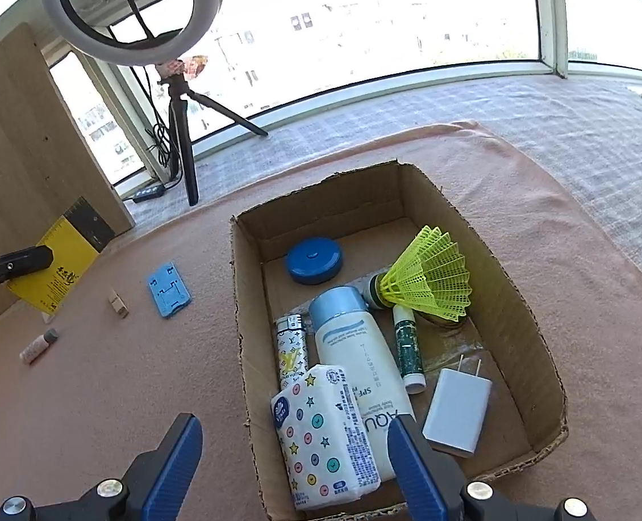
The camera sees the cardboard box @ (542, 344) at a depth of 16 cm.
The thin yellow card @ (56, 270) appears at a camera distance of 22 cm.
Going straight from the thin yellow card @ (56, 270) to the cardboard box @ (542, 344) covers 33 cm.
